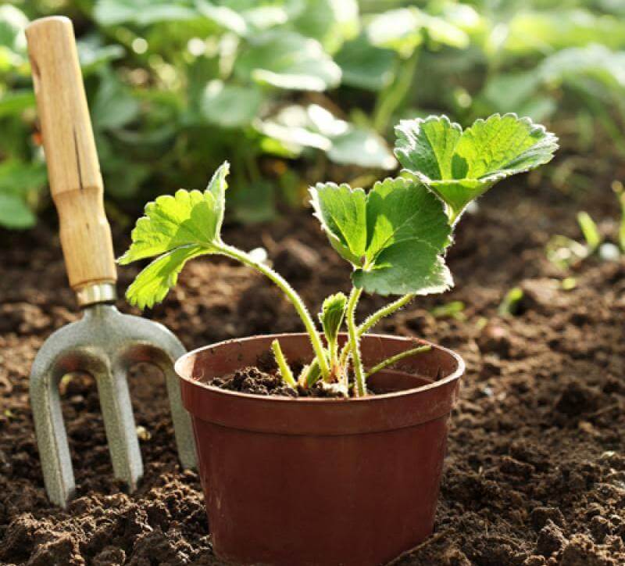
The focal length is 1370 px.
(1) I want to know how far the green leaf at column 470, row 154 is from the camera. Reply in plain English.
Solution: I'd say 25 inches.
(2) Could you figure out which of the hand garden fork and the pot rim is farther away? Reply in plain English.
Solution: the hand garden fork
(3) What distance is point column 48, row 435 from the camera at? Reply in plain English.
Solution: 28 inches or so.
(4) Is point column 254, row 357 or point column 595, row 413 the nearer one? Reply in plain English.
Solution: Point column 254, row 357 is nearer.
